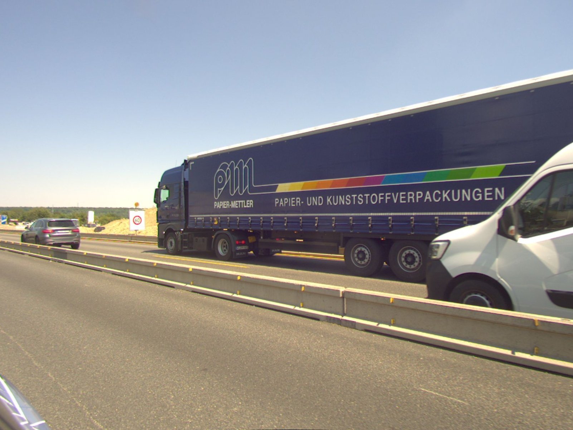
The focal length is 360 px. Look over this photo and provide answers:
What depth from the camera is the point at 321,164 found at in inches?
389

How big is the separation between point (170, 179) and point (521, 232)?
13842 mm

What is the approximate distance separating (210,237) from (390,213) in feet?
25.3

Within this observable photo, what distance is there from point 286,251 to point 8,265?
9760 millimetres

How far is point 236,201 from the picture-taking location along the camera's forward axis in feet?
40.7

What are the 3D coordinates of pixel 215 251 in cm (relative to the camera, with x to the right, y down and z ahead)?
(-267, 131, 1342)

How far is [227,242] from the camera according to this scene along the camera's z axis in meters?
12.8

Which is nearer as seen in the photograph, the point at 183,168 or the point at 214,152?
the point at 214,152

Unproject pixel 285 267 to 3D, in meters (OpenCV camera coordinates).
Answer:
(-0.02, 1.58, 11.13)

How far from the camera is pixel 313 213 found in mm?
10133

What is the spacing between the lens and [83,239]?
711 inches

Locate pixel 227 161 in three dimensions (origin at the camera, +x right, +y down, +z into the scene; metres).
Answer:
(-2.12, -1.88, 12.77)

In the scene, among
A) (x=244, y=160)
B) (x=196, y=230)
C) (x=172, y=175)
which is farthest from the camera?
(x=172, y=175)

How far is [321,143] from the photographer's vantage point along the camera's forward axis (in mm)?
9882

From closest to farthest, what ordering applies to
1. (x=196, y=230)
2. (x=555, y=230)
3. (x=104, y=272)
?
(x=555, y=230), (x=104, y=272), (x=196, y=230)

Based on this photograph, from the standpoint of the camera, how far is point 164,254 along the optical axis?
16.2 metres

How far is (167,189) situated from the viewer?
604 inches

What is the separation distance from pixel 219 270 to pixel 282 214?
8.20 ft

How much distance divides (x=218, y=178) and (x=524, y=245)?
10434mm

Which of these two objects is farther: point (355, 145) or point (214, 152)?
point (214, 152)

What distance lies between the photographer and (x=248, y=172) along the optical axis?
470 inches

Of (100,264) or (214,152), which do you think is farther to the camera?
(214,152)

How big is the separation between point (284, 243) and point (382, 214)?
17.6 feet
